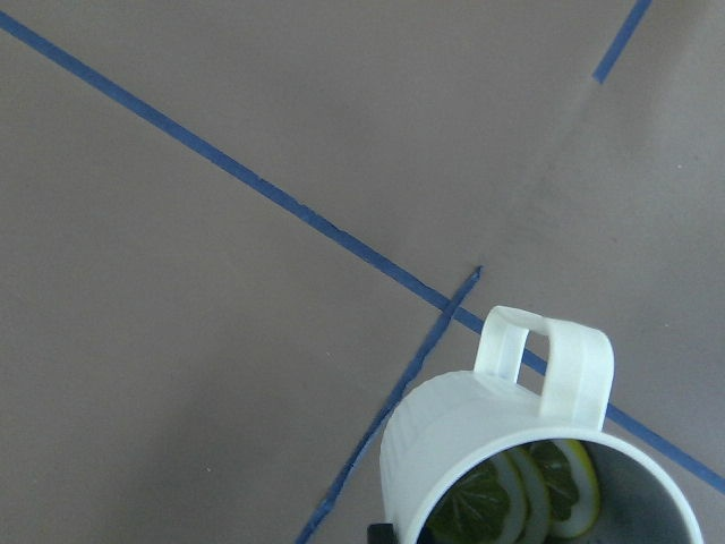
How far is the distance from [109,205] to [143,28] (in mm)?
124

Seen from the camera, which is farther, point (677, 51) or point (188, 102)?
point (677, 51)

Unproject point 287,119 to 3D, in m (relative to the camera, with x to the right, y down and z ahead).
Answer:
(-0.053, -0.110, 0.372)

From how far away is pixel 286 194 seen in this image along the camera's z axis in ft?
1.22

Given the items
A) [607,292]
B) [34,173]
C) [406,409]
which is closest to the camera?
[406,409]

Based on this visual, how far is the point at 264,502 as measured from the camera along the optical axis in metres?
0.37

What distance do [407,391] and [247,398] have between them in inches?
4.47

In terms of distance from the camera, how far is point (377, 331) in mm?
379

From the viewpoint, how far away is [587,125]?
39.1 cm

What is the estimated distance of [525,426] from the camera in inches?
5.69

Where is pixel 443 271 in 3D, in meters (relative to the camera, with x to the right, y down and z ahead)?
(0.058, -0.003, 0.383)

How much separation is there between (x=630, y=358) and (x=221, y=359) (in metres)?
0.30

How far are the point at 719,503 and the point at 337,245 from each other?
0.35 meters

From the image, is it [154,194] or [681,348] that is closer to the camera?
[154,194]

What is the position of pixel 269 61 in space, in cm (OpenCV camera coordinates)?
(-6.6, -15.0, 37.0)

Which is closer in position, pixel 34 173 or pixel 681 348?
pixel 34 173

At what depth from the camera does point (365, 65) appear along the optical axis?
1.235 feet

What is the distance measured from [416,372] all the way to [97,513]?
241 millimetres

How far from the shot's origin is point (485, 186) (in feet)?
1.26

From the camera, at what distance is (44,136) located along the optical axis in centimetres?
35.7

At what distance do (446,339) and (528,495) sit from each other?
218mm

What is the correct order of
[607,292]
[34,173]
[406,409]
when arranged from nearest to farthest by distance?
[406,409]
[34,173]
[607,292]

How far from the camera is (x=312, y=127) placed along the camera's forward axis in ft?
1.23
